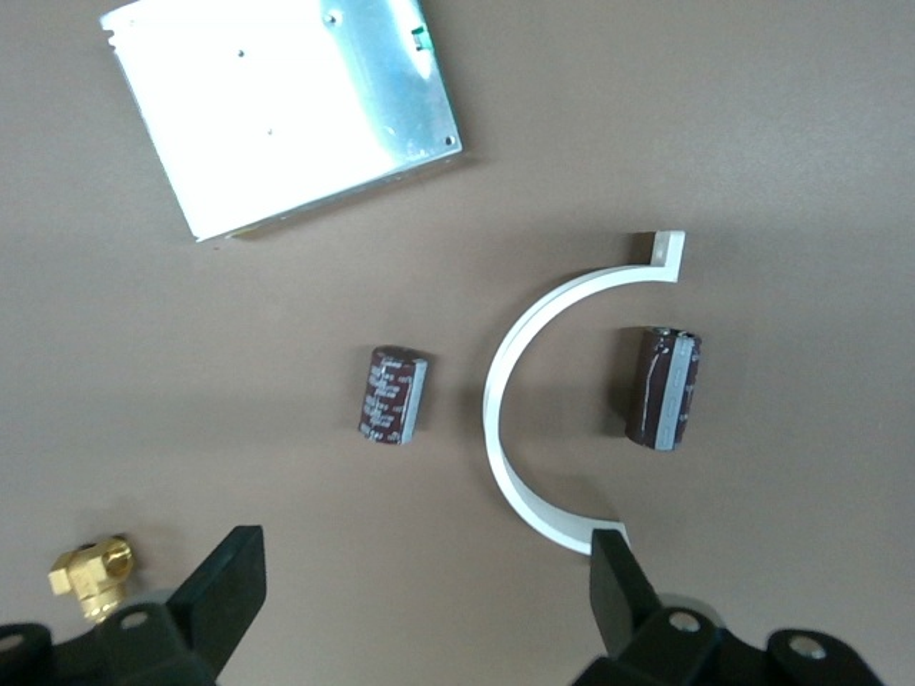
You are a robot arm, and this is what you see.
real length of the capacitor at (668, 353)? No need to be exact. Looks like 63 millimeters.
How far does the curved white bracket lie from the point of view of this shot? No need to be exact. Close to 317 millimeters.
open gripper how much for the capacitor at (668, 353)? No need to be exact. Around 29 millimeters, I'd say.
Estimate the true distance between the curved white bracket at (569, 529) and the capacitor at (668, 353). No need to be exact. I'd say 116 millimeters.
